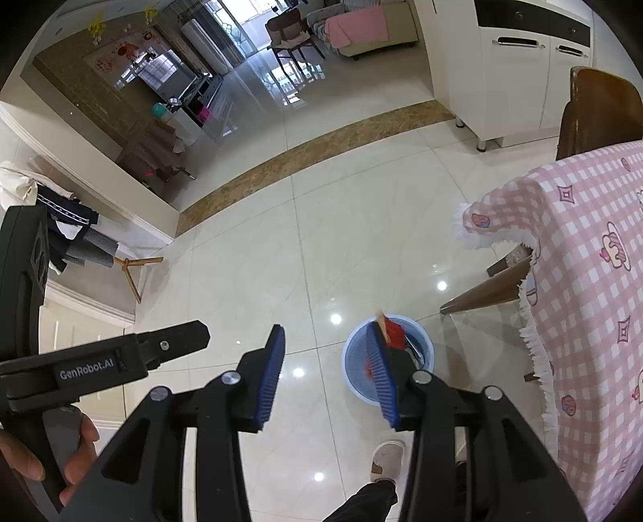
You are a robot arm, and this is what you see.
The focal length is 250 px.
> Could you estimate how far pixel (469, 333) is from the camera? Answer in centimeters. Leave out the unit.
73.9
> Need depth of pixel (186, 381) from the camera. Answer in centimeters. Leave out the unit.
111.0
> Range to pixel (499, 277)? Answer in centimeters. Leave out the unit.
39.2
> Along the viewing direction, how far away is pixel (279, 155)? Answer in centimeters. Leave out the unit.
152.5
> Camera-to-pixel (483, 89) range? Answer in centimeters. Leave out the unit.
66.8
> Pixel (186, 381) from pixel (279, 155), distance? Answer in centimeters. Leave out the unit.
151.8
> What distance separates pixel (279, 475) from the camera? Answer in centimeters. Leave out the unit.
75.7
